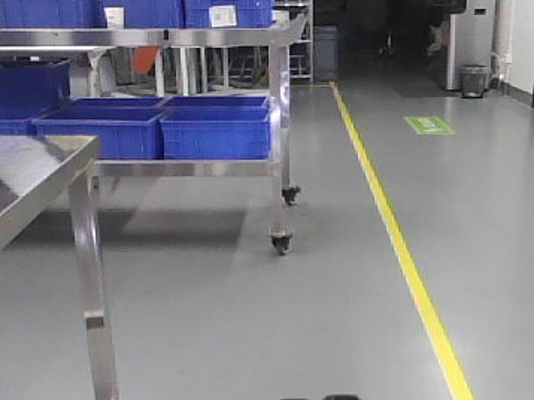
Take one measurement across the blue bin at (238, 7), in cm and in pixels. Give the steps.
True size ≈ 32.3 cm
Edges: (185, 7), (272, 7)
Size in pixels = 272 - 185 = 87 px
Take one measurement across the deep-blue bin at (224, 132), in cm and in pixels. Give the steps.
True size ≈ 40.4 cm
Edges: (163, 132), (269, 132)
Size in pixels = 269 - 163 = 106 px
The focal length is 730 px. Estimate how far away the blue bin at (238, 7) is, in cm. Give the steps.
Distance from the camera = focal length × true size / size in pixels = 730 × 32.3 / 87 = 271.0 cm
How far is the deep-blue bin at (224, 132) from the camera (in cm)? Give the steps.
Distance from the camera = focal length × true size / size in pixels = 730 × 40.4 / 106 = 278.2 cm
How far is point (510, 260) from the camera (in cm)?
289.2
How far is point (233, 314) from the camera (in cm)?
241.2
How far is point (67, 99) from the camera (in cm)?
327.1
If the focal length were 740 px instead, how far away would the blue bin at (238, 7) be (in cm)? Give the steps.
Distance from the camera = focal length × true size / size in pixels = 740 × 32.3 / 87 = 274.7 cm
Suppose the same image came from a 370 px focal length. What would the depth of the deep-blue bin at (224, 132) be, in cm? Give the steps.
Distance from the camera = focal length × true size / size in pixels = 370 × 40.4 / 106 = 141.0 cm
